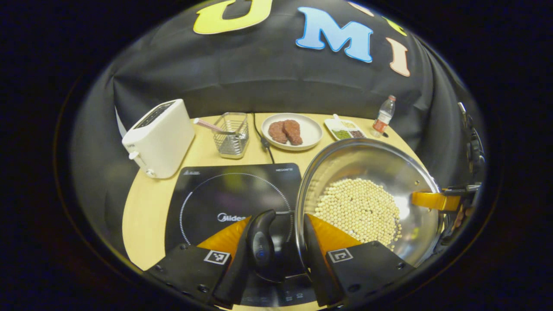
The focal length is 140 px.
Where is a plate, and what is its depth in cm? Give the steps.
Location: (309, 128)
Edges: (261, 127), (322, 135)
Span in the image = sqrt((322 - 261)^2 + (135 - 127)^2) = 62 px
Physical span ≈ 21.3 cm
Distance = focal length * physical span / span in the image = 140 * 21.3 / 62 = 48.1 cm
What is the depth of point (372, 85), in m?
0.46
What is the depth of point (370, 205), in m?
0.19
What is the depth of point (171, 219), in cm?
18.3
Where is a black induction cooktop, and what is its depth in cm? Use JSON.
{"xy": [221, 193], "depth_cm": 24.2}
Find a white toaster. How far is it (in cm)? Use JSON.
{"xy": [158, 141], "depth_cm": 23.4}
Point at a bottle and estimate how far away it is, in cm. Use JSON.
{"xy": [381, 123], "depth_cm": 43.9}
